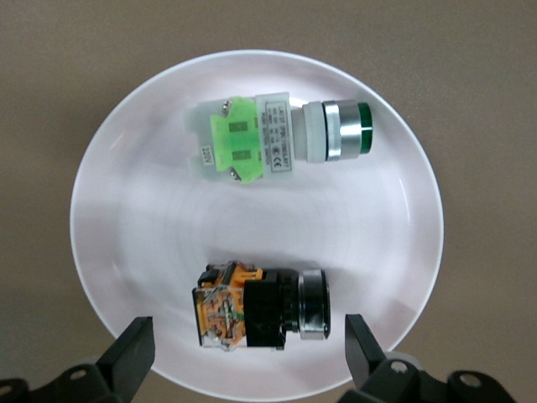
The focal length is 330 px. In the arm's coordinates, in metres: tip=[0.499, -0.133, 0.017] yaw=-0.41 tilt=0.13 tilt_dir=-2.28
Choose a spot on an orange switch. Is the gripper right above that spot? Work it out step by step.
Orange switch: pixel (260, 306)
Where the gripper would land: (248, 321)
Error right in the image ≈ 0.007 m
Error up in the image ≈ 0.012 m
Image right, in the arm's axes = (cos(yaw), sin(yaw)) = (cos(-0.41), sin(-0.41)) = (0.917, -0.399)
Image up, in the arm's axes = (-sin(yaw), cos(yaw)) = (0.399, 0.917)
Move = error right × image right + error up × image up = 0.007 × (0.917, -0.399) + 0.012 × (0.399, 0.917) = (0.011, 0.008) m
Target = tip + move = (0.499, -0.133) + (0.011, 0.008) = (0.510, -0.125) m
Distance to move = √(0.011² + 0.008²) = 0.014 m
Lined up (within 0.02 m)? 0.014 < 0.02, so yes
